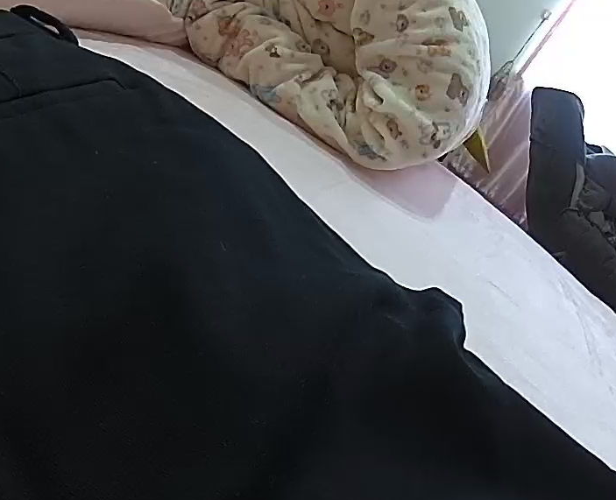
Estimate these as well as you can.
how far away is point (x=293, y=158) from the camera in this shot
52.4 cm.
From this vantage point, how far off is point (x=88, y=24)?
Depth: 51.9 cm.
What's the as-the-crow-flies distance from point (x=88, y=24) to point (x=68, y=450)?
roughly 53.6 cm
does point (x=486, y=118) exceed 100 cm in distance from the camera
Yep.
